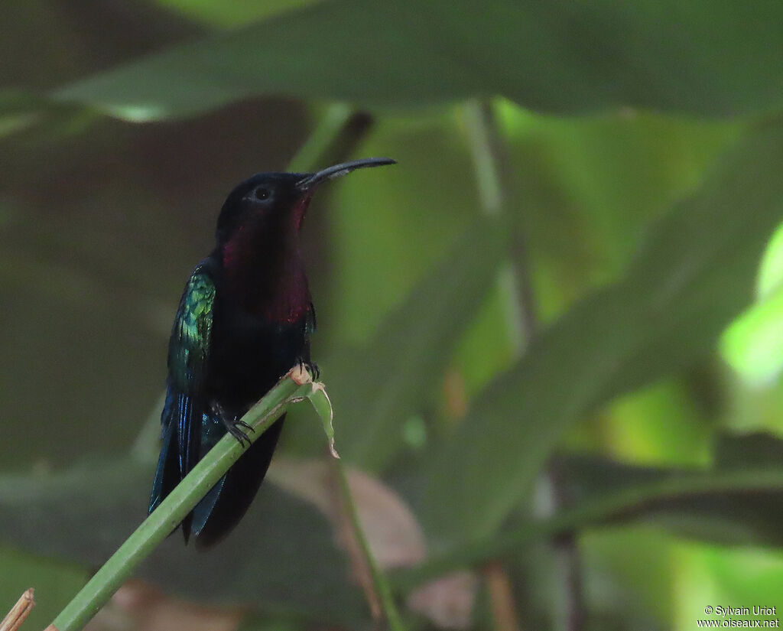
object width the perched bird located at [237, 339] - 0.032 m
